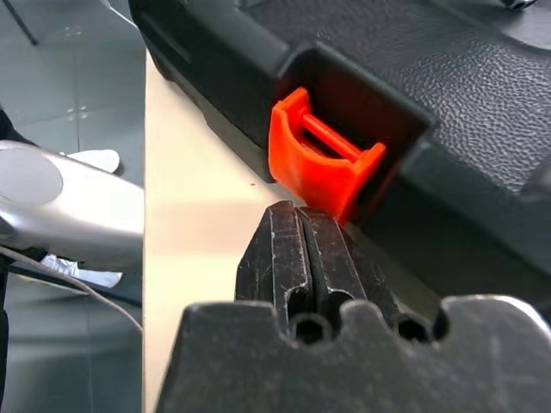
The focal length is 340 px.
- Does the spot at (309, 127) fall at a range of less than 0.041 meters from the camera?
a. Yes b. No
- b
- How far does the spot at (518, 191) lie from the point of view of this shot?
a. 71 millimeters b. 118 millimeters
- a
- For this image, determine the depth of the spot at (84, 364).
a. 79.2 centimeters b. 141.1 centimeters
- a
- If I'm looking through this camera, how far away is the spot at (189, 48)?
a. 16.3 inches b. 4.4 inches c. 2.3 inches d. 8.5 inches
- b
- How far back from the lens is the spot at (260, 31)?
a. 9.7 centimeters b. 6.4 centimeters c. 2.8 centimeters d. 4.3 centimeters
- a
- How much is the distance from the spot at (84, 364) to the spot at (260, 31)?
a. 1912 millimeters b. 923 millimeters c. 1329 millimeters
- b
